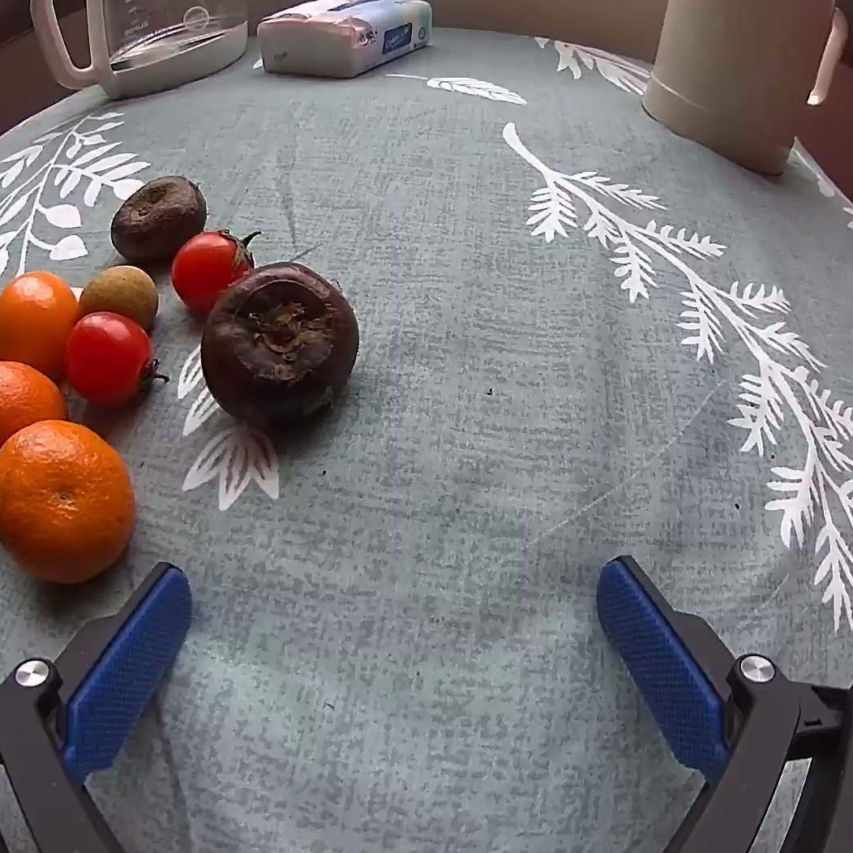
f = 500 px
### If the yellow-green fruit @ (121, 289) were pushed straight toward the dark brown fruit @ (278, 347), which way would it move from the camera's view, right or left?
Right.

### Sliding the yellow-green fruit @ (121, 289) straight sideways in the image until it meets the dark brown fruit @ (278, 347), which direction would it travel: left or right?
Right.

